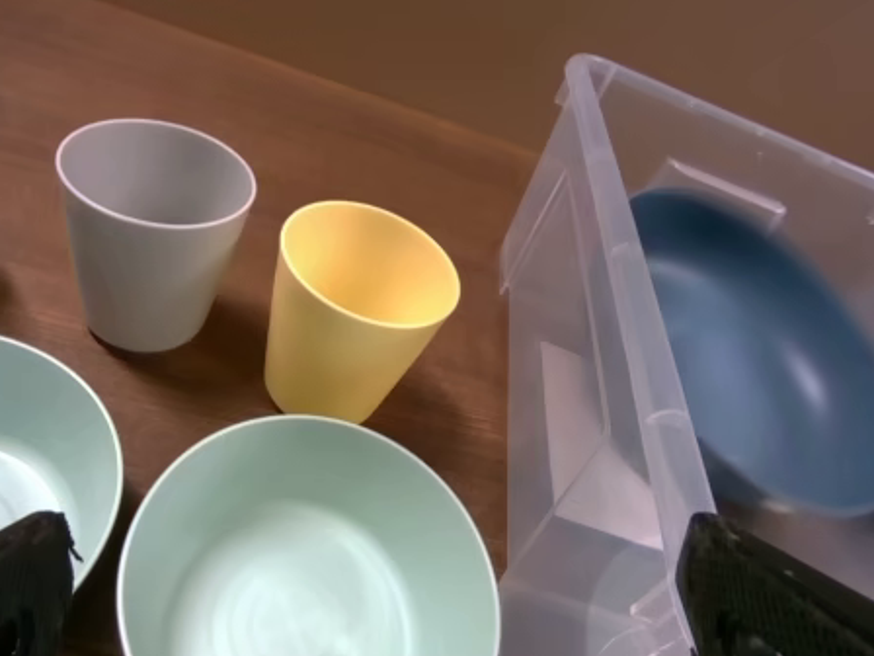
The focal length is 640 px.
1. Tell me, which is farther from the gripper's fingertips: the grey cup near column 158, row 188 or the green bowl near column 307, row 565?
The grey cup.
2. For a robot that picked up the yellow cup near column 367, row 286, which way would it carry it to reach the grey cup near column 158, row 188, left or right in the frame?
Left.
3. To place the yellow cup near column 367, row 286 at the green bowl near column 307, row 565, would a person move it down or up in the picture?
Down.
